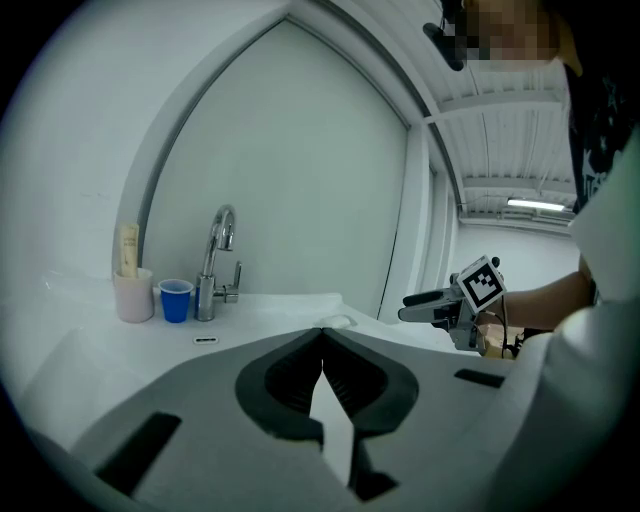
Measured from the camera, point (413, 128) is 122.8 cm away.
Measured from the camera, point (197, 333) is 23.5 cm away.
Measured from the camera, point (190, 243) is 39.2 cm away.
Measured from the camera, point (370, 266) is 103.1 cm away.
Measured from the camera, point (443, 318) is 20.8 cm away.
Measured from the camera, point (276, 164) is 53.7 cm away.
